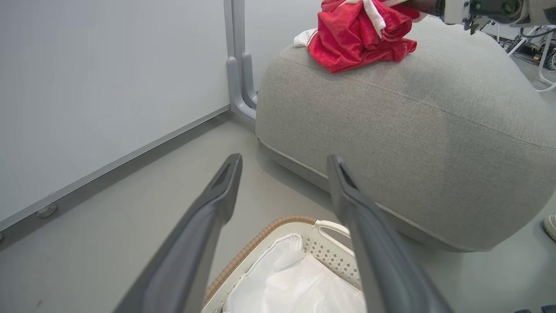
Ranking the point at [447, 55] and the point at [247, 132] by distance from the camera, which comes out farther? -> The point at [247, 132] is further away.
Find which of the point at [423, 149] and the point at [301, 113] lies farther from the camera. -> The point at [301, 113] is more distant.
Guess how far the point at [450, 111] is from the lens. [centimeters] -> It's roughly 30.2 centimetres from the lens.
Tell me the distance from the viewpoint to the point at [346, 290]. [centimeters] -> The depth is 33.5 centimetres.
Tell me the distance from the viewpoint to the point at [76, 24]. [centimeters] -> The point at [76, 24] sits about 32.2 centimetres away.
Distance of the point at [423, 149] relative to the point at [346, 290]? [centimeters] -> 25.0 centimetres
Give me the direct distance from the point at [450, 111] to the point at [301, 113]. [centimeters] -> The distance is about 23.2 centimetres.
